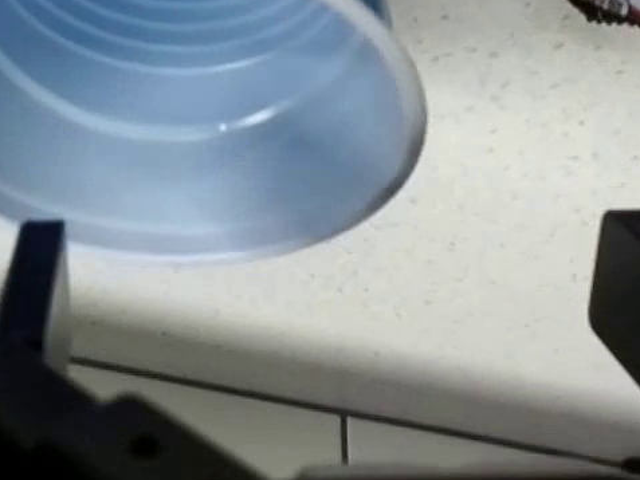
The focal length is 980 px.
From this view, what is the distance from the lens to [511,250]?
0.421 meters

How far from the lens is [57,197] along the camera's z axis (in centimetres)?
19.6

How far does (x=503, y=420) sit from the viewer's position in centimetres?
57.2

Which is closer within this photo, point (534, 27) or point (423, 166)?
point (534, 27)

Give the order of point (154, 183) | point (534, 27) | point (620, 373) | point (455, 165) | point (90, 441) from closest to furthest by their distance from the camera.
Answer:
point (90, 441) < point (154, 183) < point (534, 27) < point (455, 165) < point (620, 373)

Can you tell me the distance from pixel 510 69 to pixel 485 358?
0.215m

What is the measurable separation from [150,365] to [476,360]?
165mm

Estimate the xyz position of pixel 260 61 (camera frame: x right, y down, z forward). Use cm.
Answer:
(-1.3, -3.9, 21.0)

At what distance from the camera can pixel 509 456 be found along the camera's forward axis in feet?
1.960

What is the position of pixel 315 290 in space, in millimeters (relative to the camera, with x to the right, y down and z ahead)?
(-3, 22, 451)

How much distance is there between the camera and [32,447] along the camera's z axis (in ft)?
0.304

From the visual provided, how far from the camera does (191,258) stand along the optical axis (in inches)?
7.97

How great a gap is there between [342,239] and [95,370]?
178mm

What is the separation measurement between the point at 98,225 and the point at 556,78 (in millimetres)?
183

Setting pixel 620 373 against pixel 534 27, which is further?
pixel 620 373

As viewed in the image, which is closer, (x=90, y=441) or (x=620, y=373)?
(x=90, y=441)

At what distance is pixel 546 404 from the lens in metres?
0.553

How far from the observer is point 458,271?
1.430ft

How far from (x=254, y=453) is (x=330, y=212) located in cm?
36.0

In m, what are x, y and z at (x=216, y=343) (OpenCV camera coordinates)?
(-0.053, 0.052, 0.498)

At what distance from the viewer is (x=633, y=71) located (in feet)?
1.072

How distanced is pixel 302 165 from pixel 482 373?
0.342 meters

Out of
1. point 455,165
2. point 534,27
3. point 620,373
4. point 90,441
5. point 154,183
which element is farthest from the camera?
point 620,373
